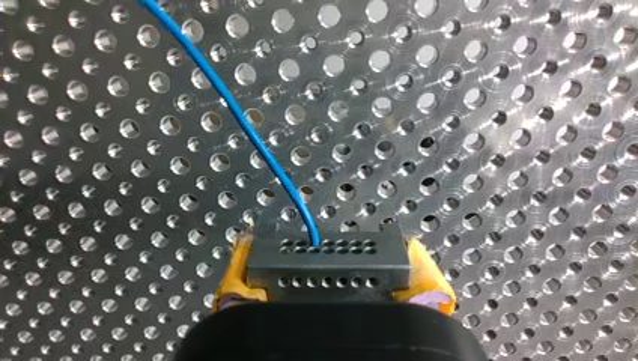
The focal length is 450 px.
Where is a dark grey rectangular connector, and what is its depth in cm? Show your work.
Location: (351, 269)
Endpoints: (248, 265), (408, 262)
Apparent span = sqrt((408 - 248)^2 + (265 - 262)^2) = 160 px
True span: about 4.0 cm
Depth = focal length * true span / apparent span = 450 * 4.0 / 160 = 11.2 cm
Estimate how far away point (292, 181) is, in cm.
22.2
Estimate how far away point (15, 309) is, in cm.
26.7
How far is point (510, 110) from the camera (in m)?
0.202
